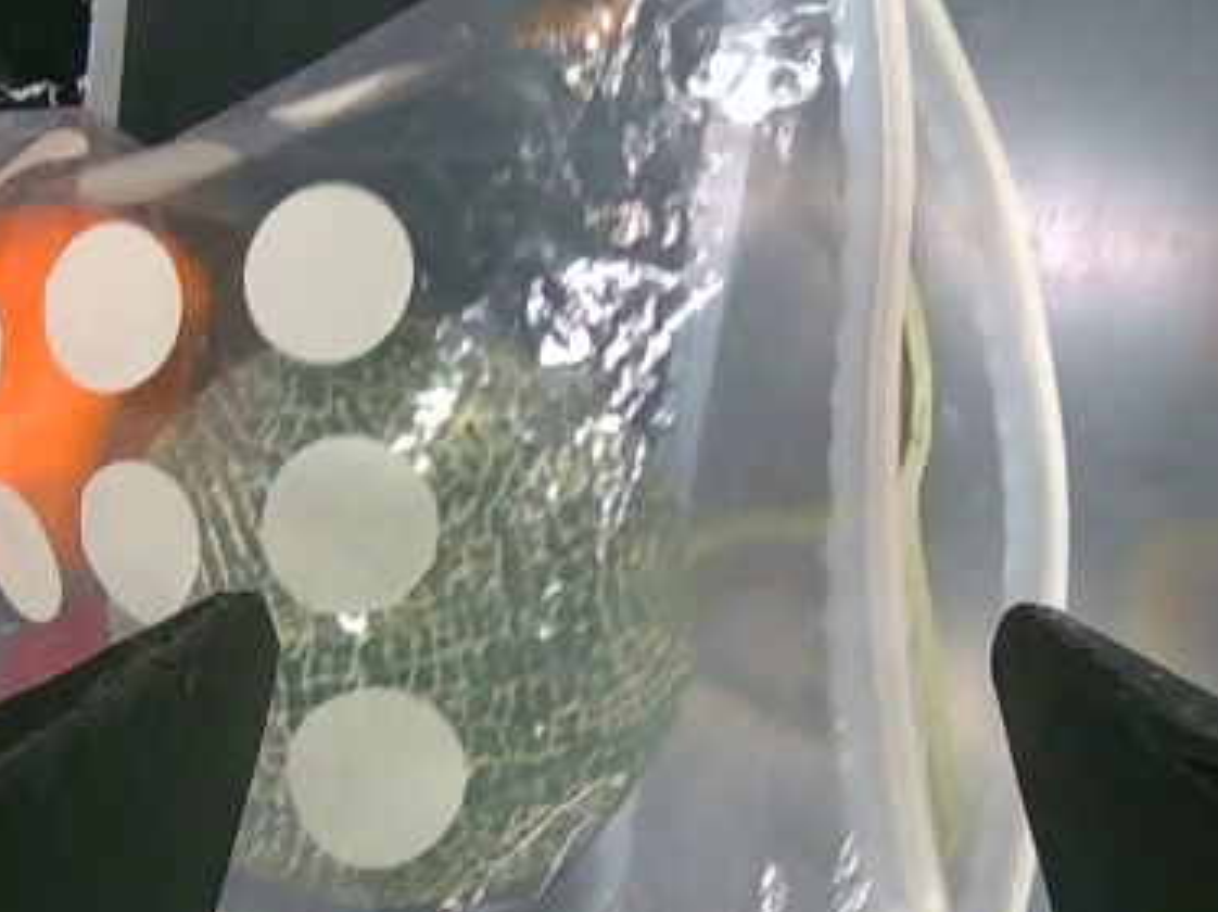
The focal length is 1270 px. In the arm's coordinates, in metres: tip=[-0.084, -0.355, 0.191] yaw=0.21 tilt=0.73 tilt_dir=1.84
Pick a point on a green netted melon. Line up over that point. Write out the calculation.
Green netted melon: pixel (538, 630)
Going straight down, the gripper lands at: (675, 459)
Error right in the picture ≈ -0.020 m
Error up in the picture ≈ -0.016 m
Picture right, in the arm's axes = (cos(yaw), sin(yaw)) = (cos(0.21), sin(0.21)) = (0.978, 0.208)
Picture up, in the arm's axes = (-sin(yaw), cos(yaw)) = (-0.208, 0.978)
Move = error right × picture right + error up × picture up = -0.020 × (0.978, 0.208) + (-0.016) × (-0.208, 0.978) = (-0.016, -0.020) m
Goal = tip + move = (-0.084, -0.355) + (-0.016, -0.020) = (-0.100, -0.375) m
Length of the move = √((-0.016)² + (-0.020)²) = 0.026 m
Lined up already (within 0.02 m)? 0.026 ≥ 0.02, so no
